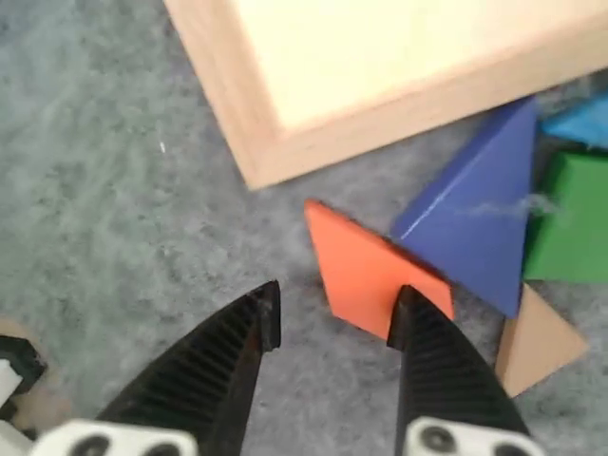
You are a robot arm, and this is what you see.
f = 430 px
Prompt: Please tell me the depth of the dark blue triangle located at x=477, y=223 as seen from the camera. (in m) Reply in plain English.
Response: Approximately 0.110 m.

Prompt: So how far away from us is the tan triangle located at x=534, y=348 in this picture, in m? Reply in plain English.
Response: The tan triangle located at x=534, y=348 sits about 0.130 m away.

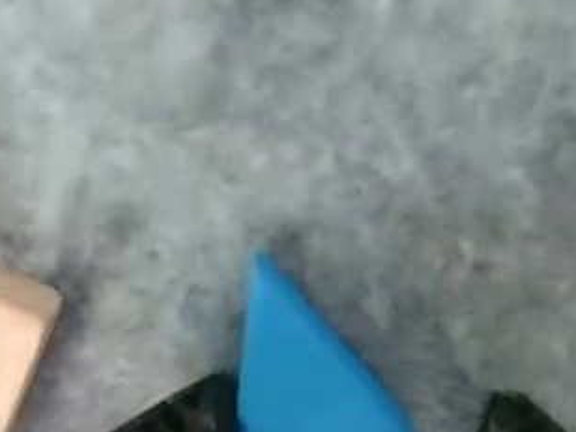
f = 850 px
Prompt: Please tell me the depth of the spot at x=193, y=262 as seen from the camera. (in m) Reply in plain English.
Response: Approximately 0.109 m.

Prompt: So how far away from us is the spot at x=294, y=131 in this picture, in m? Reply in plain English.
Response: The spot at x=294, y=131 sits about 0.102 m away.

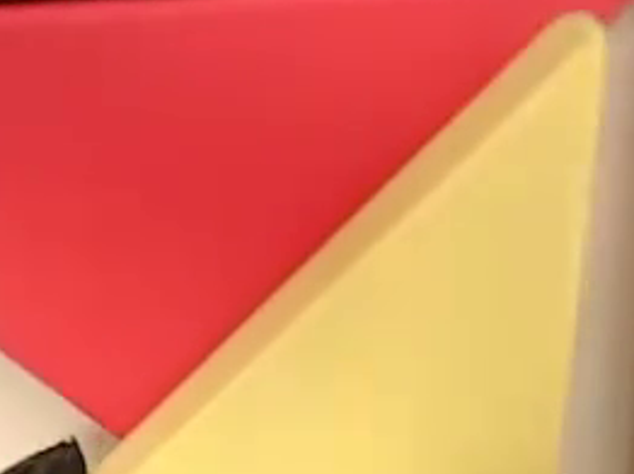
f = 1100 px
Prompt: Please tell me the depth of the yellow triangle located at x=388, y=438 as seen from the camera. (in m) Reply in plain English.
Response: Approximately 0.105 m.

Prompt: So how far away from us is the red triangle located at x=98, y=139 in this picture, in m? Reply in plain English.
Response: The red triangle located at x=98, y=139 sits about 0.106 m away.

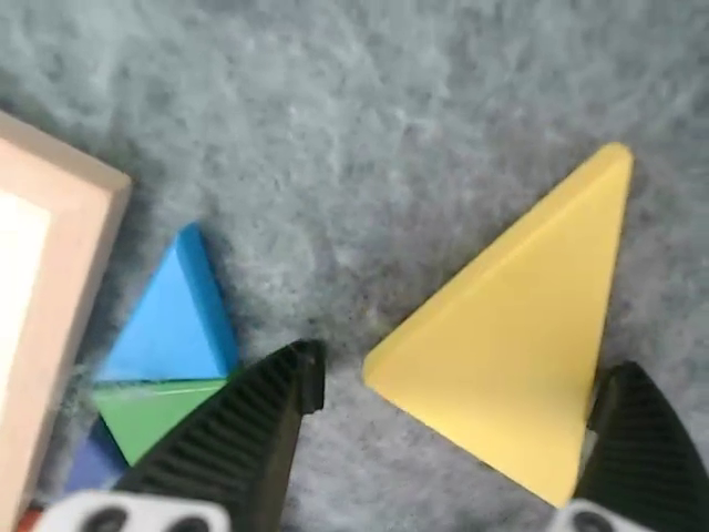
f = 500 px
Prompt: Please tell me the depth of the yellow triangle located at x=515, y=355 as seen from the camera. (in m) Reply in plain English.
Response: Approximately 0.102 m.

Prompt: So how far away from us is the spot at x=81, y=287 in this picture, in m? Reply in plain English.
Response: The spot at x=81, y=287 sits about 0.100 m away.

